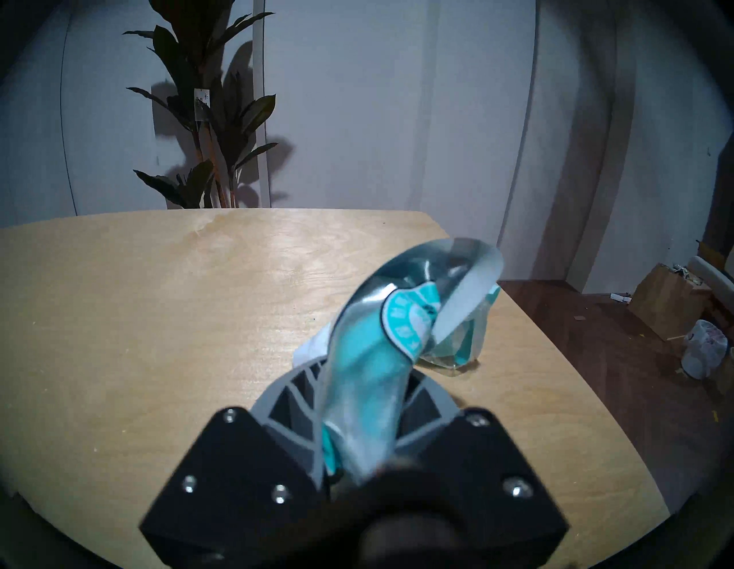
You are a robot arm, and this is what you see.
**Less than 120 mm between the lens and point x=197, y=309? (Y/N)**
N

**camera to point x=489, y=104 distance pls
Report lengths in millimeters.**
1212

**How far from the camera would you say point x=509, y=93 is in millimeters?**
1192

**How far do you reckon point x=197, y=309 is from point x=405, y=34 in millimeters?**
1608

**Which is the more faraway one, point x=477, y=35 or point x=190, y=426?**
point x=477, y=35

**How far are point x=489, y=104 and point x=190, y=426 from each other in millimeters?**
1582

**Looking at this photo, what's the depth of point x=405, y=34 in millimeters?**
1186

